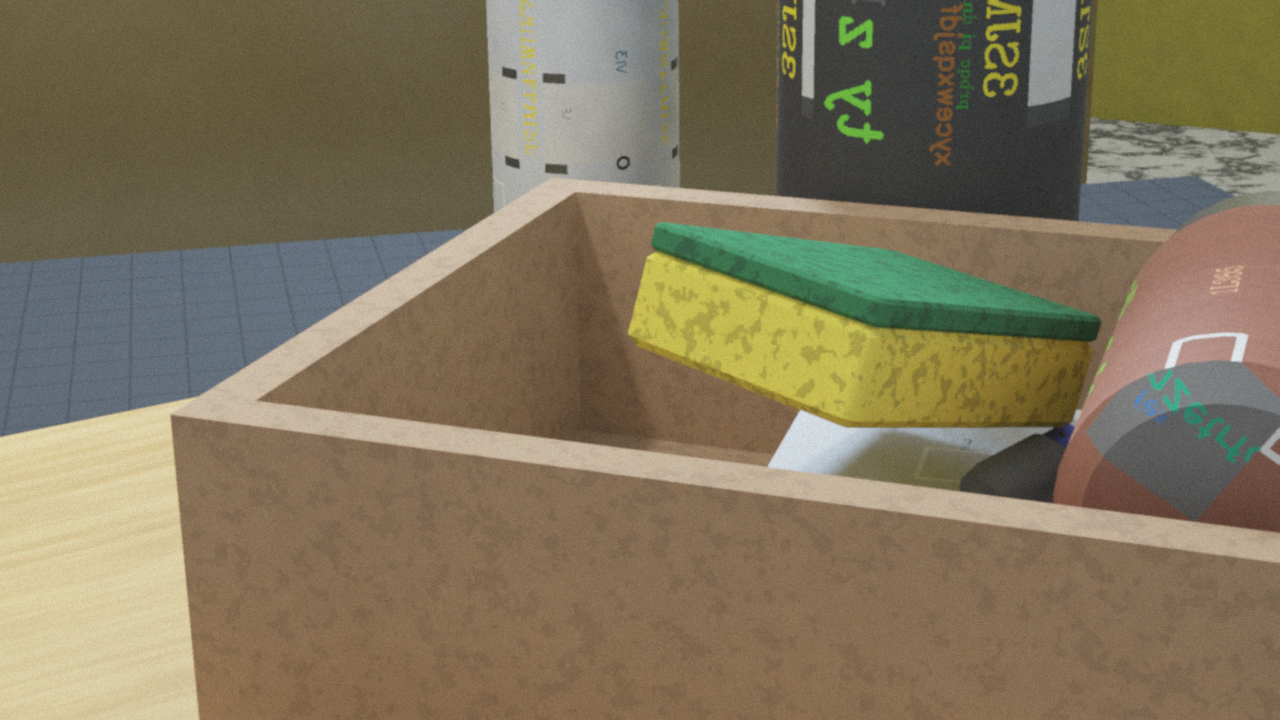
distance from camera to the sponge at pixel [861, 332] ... 405 mm
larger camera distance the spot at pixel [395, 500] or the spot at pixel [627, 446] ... the spot at pixel [627, 446]
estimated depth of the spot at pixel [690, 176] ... 975 mm
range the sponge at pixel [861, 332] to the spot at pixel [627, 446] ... 197 mm
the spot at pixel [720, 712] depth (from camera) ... 397 mm
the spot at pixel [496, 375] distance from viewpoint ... 543 mm
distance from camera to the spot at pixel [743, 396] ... 584 mm
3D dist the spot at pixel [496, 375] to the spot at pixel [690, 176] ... 445 mm
